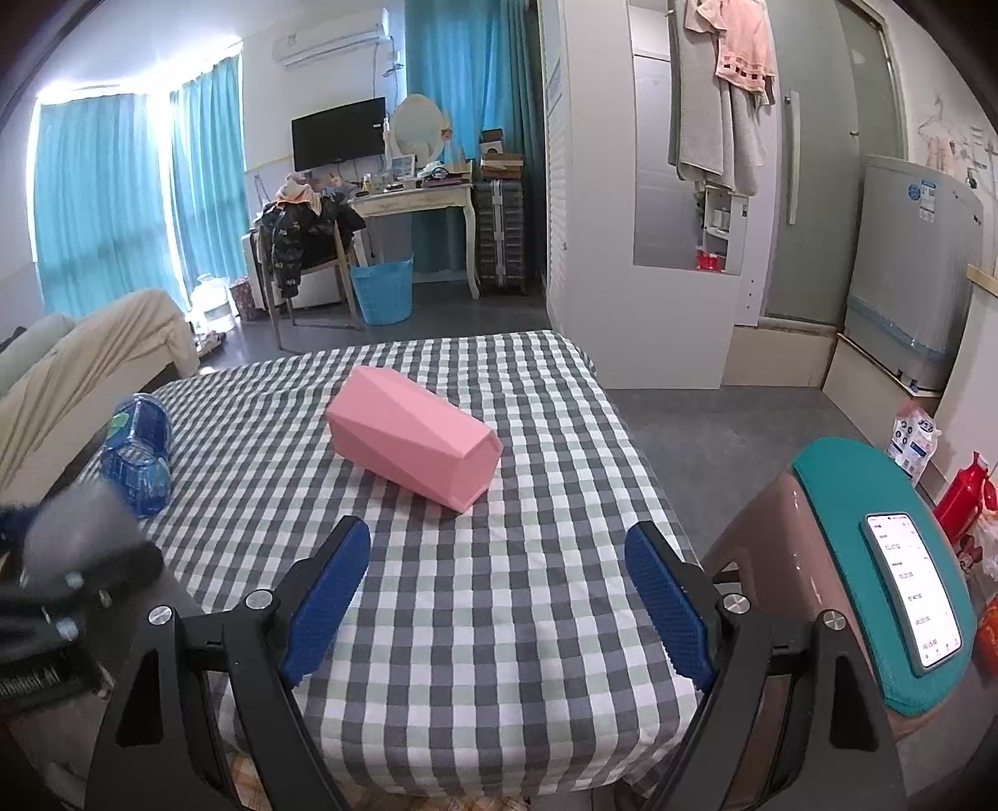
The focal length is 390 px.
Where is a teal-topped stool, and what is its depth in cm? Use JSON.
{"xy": [798, 547], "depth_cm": 23.6}
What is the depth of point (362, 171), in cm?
217.7
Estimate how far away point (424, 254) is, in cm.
248.6
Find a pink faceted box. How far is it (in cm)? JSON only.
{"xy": [390, 426], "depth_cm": 21.0}
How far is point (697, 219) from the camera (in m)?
0.98
